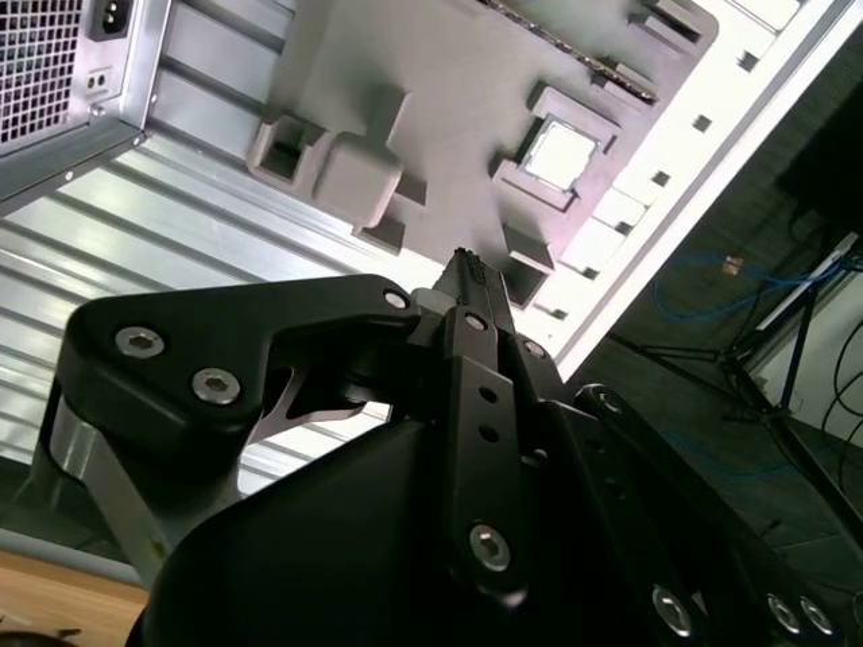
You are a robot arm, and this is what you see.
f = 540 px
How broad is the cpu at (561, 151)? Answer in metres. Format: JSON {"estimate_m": 0.037}
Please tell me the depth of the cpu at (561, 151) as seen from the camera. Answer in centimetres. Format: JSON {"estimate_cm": 32.5}
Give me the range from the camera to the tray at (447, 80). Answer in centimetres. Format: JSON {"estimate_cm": 31.7}
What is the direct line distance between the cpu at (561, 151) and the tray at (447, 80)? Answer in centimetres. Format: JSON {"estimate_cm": 8.1}
